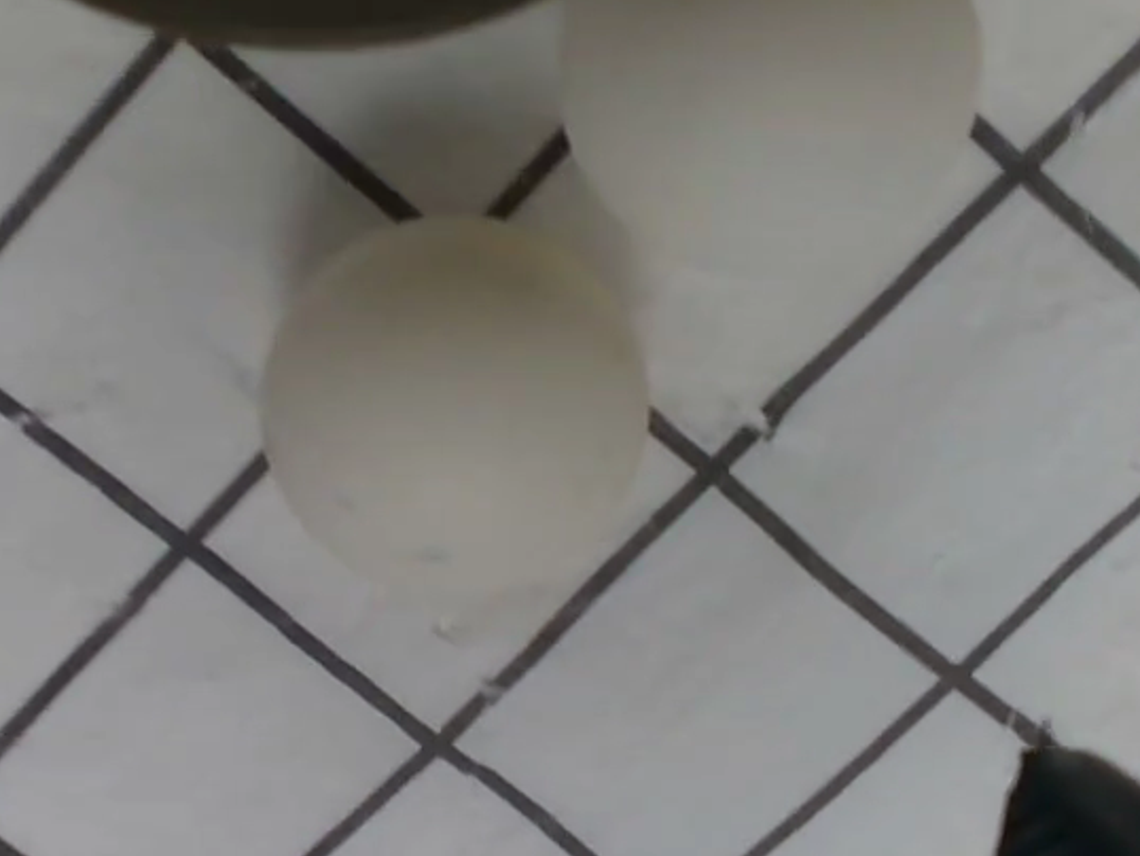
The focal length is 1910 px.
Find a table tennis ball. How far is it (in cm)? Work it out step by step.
Location: (456, 386)
Endpoints: (263, 409), (647, 409)
Span in the image = 647 - 263 = 384 px
Actual span ≈ 4.0 cm
Depth = focal length × actual span / span in the image = 1910 × 4.0 / 384 = 19.9 cm
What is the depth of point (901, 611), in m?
0.228
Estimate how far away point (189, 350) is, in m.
0.217
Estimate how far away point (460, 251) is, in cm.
19.5
